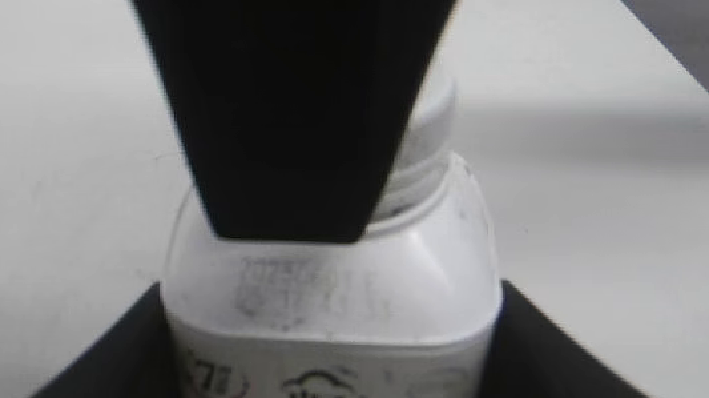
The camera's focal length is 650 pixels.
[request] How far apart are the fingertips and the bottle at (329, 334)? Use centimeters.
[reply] 2.5 cm
